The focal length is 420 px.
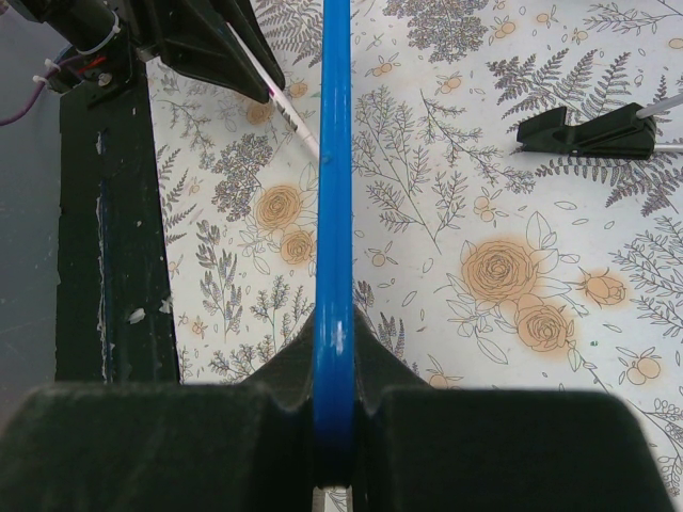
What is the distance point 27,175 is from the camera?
1.566ft

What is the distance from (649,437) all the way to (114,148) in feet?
1.624

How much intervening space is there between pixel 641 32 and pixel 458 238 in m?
0.186

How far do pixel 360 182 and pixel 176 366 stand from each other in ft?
0.635

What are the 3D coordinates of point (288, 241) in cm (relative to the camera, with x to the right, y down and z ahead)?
(-4.0, -1.4, 31.5)

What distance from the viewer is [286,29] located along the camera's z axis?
0.405 metres

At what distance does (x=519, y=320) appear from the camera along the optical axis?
23.9 centimetres

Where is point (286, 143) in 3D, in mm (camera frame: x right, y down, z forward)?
(-46, -98, 351)

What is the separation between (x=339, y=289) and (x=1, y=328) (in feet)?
1.485

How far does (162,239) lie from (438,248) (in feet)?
0.776

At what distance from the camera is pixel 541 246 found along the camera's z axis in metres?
0.250

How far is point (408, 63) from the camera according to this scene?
33.6cm

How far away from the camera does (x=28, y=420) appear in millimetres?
37

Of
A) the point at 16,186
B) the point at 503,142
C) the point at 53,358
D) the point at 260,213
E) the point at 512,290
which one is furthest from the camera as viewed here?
the point at 16,186

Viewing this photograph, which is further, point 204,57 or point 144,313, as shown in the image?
point 144,313

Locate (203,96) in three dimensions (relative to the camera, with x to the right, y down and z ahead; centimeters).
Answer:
(-13.7, -16.3, 41.3)

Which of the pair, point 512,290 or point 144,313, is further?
point 144,313

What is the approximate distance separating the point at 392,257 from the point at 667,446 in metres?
0.173

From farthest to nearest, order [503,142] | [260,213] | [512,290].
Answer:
[260,213] → [503,142] → [512,290]

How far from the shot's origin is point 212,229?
13.62 inches

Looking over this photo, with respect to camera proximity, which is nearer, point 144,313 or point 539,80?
point 539,80

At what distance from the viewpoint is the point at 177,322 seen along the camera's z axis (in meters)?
0.325

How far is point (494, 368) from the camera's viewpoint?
0.771 ft
